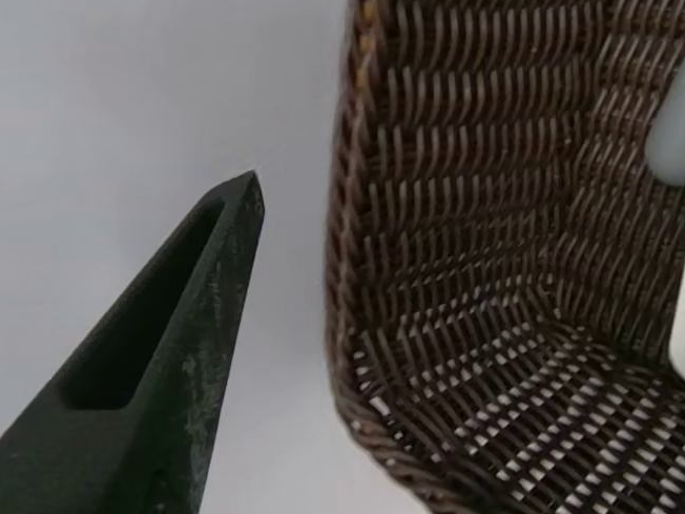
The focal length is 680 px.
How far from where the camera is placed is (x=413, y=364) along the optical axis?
0.843 feet

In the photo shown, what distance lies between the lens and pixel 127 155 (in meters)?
0.19

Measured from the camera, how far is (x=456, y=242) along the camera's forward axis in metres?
0.25

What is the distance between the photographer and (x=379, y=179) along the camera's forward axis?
220 millimetres

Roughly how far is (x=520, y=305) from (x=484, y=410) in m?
0.05

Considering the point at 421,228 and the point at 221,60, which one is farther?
the point at 421,228

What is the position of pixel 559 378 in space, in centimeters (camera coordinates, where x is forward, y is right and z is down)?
(25.5, 8.4, 4.7)

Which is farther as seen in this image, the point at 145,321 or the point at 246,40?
the point at 246,40

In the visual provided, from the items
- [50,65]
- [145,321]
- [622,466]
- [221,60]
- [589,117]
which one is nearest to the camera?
[145,321]

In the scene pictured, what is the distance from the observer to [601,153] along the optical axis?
0.25m

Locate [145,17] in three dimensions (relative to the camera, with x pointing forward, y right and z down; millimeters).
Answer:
(173, -47, -59)

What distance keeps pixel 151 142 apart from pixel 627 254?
0.17m

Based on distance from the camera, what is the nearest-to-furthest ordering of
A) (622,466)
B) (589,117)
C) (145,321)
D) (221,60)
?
(145,321) < (221,60) < (622,466) < (589,117)

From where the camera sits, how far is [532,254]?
0.27 meters

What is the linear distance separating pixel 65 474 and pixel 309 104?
15.7cm

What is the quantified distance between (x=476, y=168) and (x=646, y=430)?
0.11 meters

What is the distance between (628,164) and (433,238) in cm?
7.8

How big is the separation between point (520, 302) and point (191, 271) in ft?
0.65

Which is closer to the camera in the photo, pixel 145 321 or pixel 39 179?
pixel 145 321

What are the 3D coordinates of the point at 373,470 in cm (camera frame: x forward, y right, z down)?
(32.8, 1.6, 10.1)

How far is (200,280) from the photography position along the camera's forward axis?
9.7 centimetres

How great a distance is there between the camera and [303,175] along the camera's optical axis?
8.84 inches

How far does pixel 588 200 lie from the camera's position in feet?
0.84
